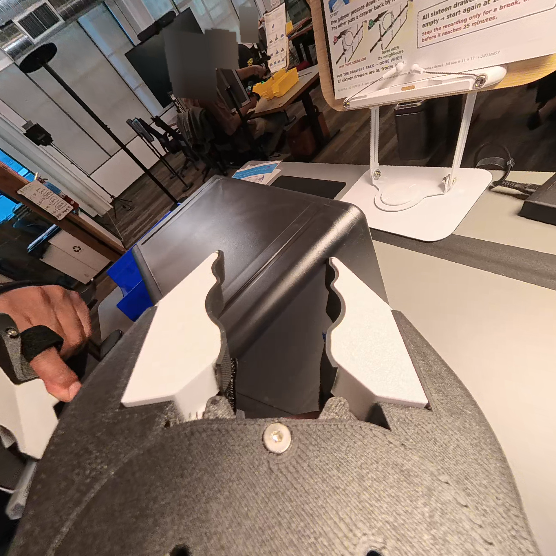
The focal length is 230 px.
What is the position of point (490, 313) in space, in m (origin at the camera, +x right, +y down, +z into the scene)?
(0.245, 0.041, 0.269)

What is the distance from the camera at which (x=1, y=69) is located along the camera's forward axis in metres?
4.36

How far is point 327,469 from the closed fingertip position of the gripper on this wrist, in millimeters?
120

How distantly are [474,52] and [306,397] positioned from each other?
41.6cm

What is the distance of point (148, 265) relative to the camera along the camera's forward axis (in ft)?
0.83

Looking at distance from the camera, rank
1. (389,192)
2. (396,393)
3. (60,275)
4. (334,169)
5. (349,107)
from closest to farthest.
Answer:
(396,393), (349,107), (389,192), (334,169), (60,275)

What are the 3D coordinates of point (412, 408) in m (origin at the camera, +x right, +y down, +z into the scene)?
(0.035, 0.034, 0.061)

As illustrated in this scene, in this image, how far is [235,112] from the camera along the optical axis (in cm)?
207.1

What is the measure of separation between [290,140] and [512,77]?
270.3 cm

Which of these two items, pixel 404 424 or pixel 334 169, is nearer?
pixel 404 424

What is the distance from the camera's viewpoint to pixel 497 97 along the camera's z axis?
5.791 feet

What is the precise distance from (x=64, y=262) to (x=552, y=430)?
14.599ft

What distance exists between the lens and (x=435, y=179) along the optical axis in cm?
41.6

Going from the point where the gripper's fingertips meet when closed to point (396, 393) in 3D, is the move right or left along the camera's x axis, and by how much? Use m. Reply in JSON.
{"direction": "right", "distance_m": 0.034}

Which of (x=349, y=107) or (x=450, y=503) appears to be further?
(x=349, y=107)

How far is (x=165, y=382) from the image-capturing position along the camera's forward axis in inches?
2.54

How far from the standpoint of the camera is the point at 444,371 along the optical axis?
7.0 cm

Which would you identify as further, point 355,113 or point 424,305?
point 355,113

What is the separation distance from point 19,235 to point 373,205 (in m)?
6.70

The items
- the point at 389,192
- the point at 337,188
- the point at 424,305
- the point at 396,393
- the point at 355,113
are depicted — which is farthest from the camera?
the point at 355,113

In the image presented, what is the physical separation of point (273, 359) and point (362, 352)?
100 millimetres

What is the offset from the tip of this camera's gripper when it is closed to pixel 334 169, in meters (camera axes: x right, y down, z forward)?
(0.147, -0.263, 0.443)

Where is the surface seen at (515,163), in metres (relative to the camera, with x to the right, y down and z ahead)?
(1.388, -0.668, 1.365)

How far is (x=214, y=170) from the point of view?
3789mm

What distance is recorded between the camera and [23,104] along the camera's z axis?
4.75 metres

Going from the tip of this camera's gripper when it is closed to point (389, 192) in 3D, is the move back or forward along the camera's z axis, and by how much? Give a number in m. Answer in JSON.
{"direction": "forward", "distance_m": 0.292}

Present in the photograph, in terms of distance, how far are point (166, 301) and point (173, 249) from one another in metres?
0.17
